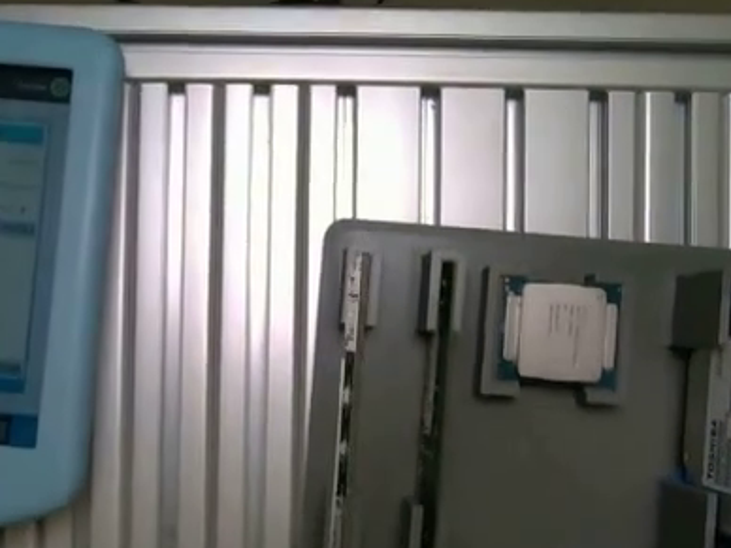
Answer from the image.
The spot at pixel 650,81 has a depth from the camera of 0.377m.
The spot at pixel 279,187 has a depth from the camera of 0.352m.
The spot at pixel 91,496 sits 0.325m from the camera.
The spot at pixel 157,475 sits 0.329m from the camera.
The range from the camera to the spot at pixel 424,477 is 0.330m.
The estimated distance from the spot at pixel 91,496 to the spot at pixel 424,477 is 0.154m.
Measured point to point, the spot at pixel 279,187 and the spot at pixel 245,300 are 0.056m apart.
